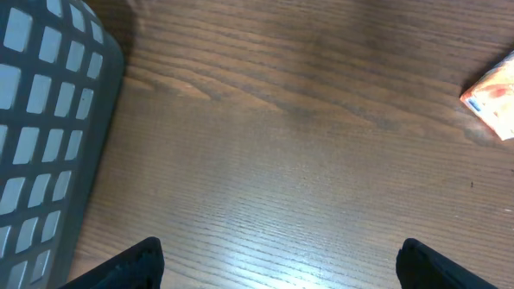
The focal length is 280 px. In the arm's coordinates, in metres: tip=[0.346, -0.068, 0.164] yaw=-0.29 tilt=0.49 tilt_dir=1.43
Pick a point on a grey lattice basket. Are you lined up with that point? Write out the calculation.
Grey lattice basket: at (60, 53)
Going straight down, the gripper lands at: (292, 195)
Error right in the image ≈ -0.163 m
Error up in the image ≈ 0.108 m
Image right, in the arm's axes = (cos(yaw), sin(yaw)) = (cos(-0.29), sin(-0.29)) = (0.958, -0.286)
Image up, in the arm's axes = (-sin(yaw), cos(yaw)) = (0.286, 0.958)
Move = error right × image right + error up × image up = -0.163 × (0.958, -0.286) + 0.108 × (0.286, 0.958) = (-0.125, 0.150) m
Goal = tip + move = (0.346, -0.068) + (-0.125, 0.150) = (0.221, 0.082) m
Distance to move = √((-0.125)² + 0.150²) = 0.195 m
Lined up (within 0.02 m)? 0.195 ≥ 0.02, so no
